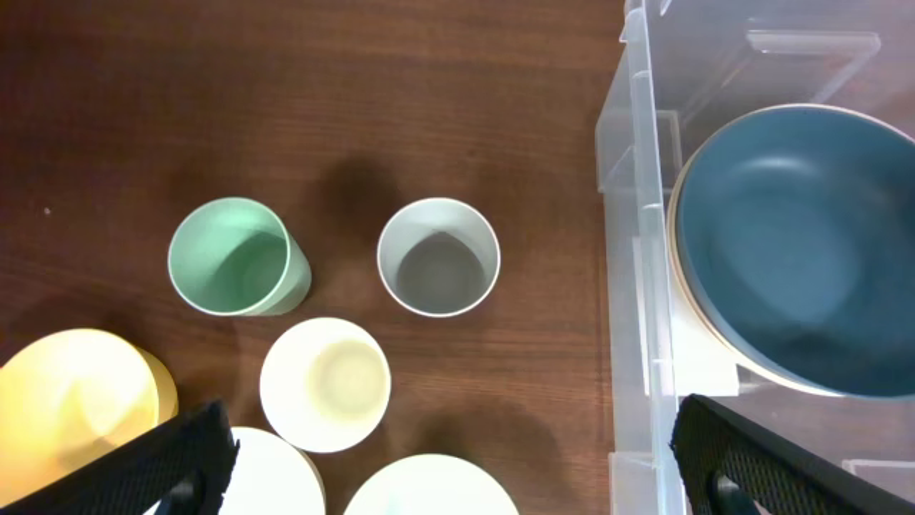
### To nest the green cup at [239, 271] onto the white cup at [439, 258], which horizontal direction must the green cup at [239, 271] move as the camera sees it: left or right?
right

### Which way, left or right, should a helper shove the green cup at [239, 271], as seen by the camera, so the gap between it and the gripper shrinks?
right

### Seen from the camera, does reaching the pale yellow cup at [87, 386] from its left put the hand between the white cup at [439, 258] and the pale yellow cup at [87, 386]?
no

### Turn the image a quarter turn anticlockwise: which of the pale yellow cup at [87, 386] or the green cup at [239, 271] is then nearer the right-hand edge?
the pale yellow cup

